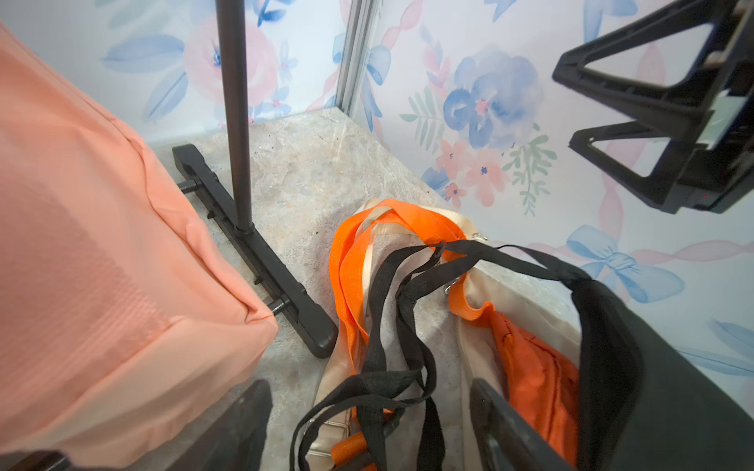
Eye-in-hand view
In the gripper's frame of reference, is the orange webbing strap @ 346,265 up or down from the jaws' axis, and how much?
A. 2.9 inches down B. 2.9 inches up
A. 2.9 inches down
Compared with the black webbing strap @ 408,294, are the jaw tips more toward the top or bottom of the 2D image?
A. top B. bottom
B. bottom
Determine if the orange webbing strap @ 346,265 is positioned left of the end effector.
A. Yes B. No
A. Yes
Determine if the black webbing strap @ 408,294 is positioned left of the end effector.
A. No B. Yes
A. No
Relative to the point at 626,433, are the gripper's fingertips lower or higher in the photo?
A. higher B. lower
A. higher
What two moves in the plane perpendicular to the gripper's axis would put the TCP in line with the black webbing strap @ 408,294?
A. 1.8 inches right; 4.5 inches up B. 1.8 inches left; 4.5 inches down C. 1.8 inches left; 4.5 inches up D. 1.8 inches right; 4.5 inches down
D. 1.8 inches right; 4.5 inches down
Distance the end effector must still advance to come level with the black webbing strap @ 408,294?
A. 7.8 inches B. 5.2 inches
A. 7.8 inches
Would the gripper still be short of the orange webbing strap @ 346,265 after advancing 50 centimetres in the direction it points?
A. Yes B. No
B. No
